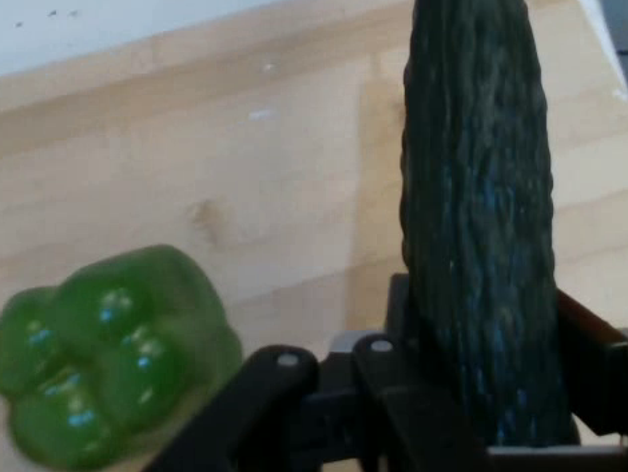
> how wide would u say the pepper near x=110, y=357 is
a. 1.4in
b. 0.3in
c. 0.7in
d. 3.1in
d
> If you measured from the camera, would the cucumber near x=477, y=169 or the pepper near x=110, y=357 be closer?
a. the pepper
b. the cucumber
b
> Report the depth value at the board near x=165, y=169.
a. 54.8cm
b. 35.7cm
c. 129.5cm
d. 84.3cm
b
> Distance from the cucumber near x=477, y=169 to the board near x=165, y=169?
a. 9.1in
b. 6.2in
a
